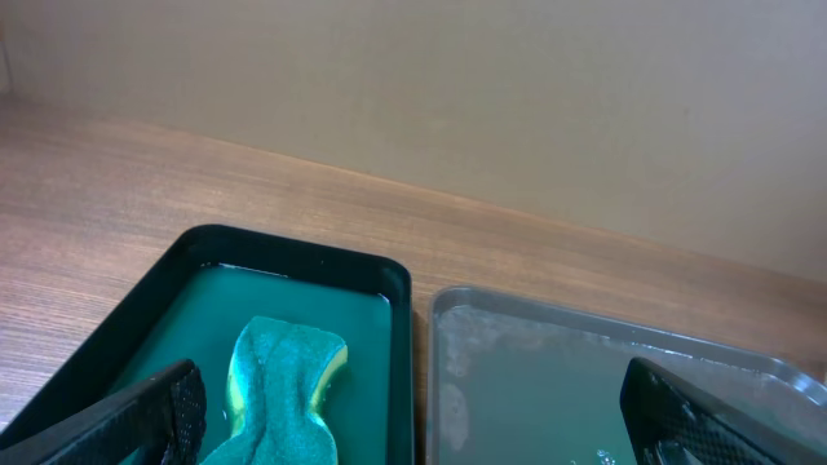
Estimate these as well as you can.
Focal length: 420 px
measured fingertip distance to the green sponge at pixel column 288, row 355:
19.1 centimeters
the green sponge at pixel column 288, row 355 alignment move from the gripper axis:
7.8 centimeters to the left / 11.3 centimeters down
